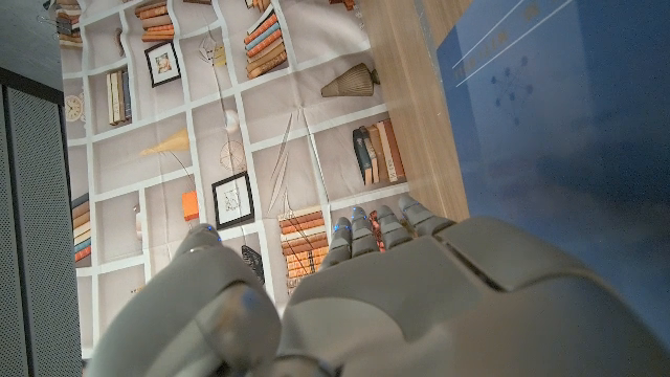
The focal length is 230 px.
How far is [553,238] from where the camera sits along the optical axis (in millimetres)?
125

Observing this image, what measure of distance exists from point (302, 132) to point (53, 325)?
4.699ft

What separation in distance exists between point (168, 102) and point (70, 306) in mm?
1178

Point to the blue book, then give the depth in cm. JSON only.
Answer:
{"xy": [565, 126], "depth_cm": 10.3}

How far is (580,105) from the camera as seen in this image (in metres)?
0.10

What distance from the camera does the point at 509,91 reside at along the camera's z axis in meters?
0.13

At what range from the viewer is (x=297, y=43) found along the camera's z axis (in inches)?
22.60

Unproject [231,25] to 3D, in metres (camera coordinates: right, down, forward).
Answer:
(-0.260, -0.413, 0.619)

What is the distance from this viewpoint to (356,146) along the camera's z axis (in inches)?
20.60

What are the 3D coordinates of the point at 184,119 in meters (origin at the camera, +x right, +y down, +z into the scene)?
(-0.377, -0.178, 0.605)

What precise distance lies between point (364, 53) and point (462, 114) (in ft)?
1.44

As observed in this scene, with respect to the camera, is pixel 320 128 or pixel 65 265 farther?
pixel 65 265

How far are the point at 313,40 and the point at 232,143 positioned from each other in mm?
305

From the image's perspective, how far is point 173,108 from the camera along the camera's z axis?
0.62 meters

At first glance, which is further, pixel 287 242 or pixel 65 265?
pixel 65 265

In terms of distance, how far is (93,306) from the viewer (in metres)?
0.57

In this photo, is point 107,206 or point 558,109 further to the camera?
point 107,206

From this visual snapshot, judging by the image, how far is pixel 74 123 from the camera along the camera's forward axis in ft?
2.19
